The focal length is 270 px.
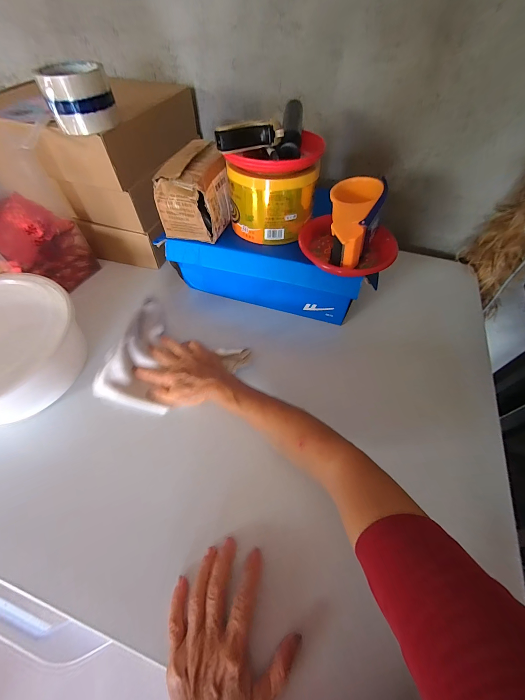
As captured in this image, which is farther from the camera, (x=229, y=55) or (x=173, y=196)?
(x=229, y=55)

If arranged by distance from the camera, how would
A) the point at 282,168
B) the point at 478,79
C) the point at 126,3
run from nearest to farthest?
the point at 282,168, the point at 478,79, the point at 126,3

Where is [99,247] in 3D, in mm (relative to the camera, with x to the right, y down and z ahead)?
(-347, -218, 582)

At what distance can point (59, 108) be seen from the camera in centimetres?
36.6

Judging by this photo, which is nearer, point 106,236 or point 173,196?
point 173,196

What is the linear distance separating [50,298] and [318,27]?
592 millimetres

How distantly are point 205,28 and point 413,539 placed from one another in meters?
0.774

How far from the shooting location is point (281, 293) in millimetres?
510

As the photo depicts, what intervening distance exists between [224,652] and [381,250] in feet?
1.671

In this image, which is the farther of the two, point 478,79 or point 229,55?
point 229,55

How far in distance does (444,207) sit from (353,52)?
32.2 cm

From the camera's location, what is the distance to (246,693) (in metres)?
0.246

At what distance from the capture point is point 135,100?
1.459ft

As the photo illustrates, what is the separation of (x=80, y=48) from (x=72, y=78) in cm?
34.1

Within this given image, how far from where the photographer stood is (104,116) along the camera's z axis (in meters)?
0.395

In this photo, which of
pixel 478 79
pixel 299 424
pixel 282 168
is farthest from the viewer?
pixel 478 79

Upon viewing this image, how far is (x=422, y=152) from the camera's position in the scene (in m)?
0.511

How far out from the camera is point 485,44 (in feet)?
1.307

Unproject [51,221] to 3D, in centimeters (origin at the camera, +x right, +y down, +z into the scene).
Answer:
(-37.2, -22.6, 48.2)

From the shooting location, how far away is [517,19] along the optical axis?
0.373 m

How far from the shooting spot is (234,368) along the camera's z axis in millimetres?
441

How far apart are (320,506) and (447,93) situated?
657 millimetres

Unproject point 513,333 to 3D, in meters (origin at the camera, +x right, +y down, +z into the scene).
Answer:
(0.688, -0.046, 0.753)
